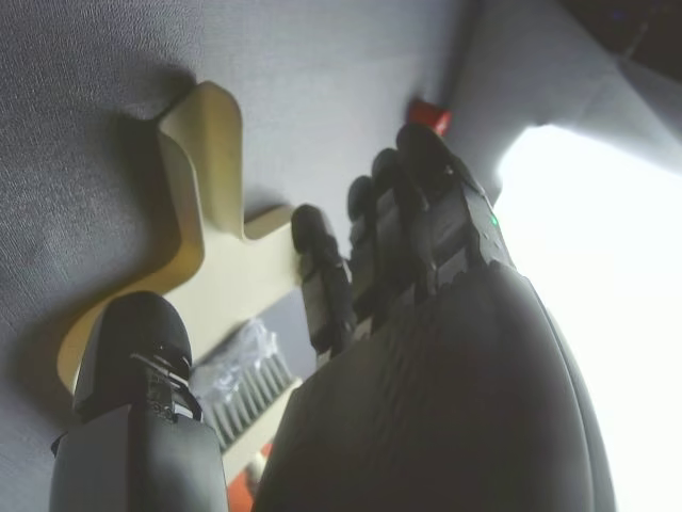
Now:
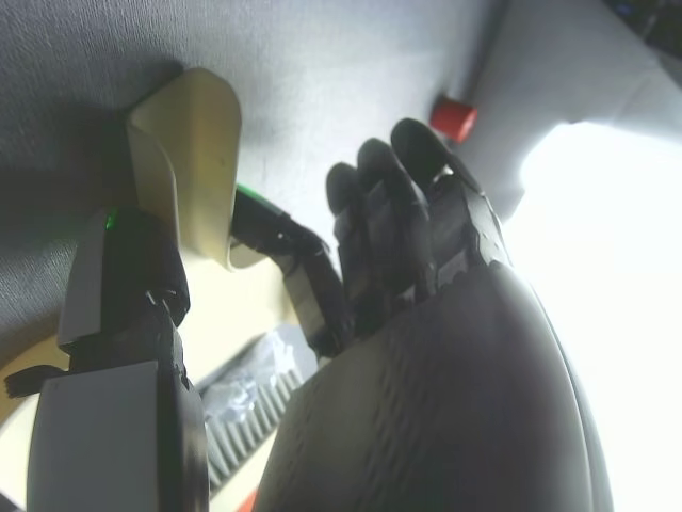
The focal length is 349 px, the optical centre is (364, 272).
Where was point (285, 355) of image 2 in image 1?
[268, 342]
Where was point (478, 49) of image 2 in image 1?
[452, 56]
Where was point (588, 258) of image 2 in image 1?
[562, 254]
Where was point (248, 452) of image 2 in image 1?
[236, 435]
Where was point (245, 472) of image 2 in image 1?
[233, 454]
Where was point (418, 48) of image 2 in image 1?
[389, 55]
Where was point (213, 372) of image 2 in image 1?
[199, 355]
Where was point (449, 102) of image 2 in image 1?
[423, 105]
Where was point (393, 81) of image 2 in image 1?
[366, 86]
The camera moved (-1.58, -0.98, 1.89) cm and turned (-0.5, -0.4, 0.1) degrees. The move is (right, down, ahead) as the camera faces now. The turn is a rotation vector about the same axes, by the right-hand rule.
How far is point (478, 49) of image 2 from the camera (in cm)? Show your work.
Match in image 1: (452, 56)
Lens distortion: small
With the camera's turn undone = (452, 56) rotated by (0.5, 0.4, -0.1) degrees = (455, 51)
Shift in x = 455 - 478 = -23 px
Pixels from centre = 455 - 364 = 91 px
Depth = (focal length * move right - pixels from centre * move ahead) / shift = (349 * (-1.58) - 91 * 1.89) / (-23) = (-551.42 - 171.99) / (-23) = -723.41 / (-23) = 31.5 cm
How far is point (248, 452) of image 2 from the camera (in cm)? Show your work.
Match in image 1: (236, 435)
Lens distortion: small
With the camera's turn undone = (236, 435) rotated by (0.5, 0.4, -0.1) degrees = (240, 431)
Shift in y = 431 - 452 = -21 px
Pixels from centre = 431 - 272 = 159 px
Depth = (focal length * move down - pixels from centre * move ahead) / shift = (349 * (-0.98) - 159 * 1.89) / (-21) = (-342.02 - 300.51) / (-21) = -642.53 / (-21) = 30.6 cm
